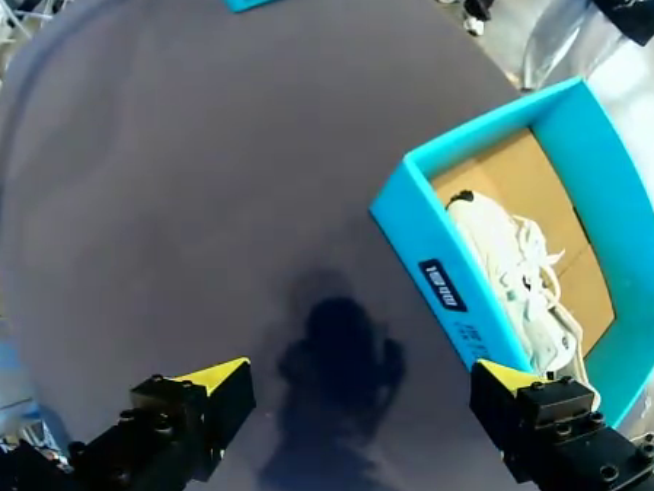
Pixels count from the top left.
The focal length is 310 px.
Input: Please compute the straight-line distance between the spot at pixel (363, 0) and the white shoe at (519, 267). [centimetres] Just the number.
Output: 48.7
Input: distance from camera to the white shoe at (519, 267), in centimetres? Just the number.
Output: 25.4
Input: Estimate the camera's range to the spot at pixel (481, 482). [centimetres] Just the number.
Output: 29.7
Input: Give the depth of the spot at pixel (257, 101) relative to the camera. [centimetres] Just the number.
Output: 36.4
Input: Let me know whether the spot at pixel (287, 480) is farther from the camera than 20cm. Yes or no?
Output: yes
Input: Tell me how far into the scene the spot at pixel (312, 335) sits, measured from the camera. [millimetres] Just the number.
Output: 325
